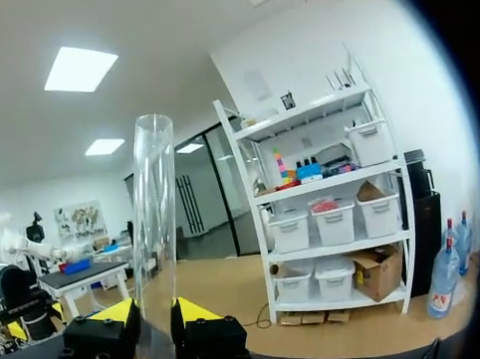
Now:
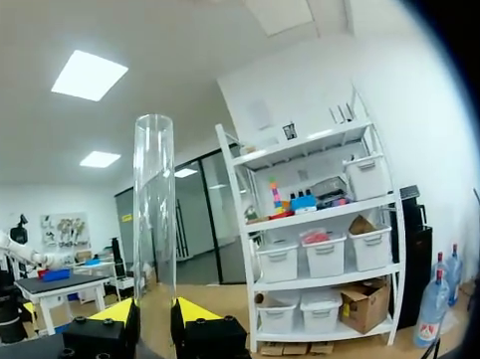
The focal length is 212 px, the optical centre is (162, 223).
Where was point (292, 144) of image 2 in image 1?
[291, 114]
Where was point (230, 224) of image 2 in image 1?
[240, 196]
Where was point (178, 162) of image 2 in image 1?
[182, 139]
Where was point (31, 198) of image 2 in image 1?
[41, 194]
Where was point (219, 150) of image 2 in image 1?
[220, 124]
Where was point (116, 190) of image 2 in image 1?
[124, 174]
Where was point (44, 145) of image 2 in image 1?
[46, 142]
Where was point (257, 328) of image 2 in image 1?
[275, 299]
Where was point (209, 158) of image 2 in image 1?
[212, 131]
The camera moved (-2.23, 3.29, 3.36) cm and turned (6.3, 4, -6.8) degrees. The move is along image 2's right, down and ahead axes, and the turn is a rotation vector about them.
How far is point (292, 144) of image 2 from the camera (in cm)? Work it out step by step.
Match in image 1: (291, 114)
Lens distortion: too large to triangulate
Depth ≈ 110.7 cm
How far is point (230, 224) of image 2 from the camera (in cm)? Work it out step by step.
Match in image 1: (240, 196)
Lens distortion: small
Corrected for the turn = (240, 196) rotated by (-6.3, -4, 6.8) degrees = (224, 228)
Shift in x = 224 - 230 = -6 px, too small to triangulate
Depth ≈ 327.7 cm
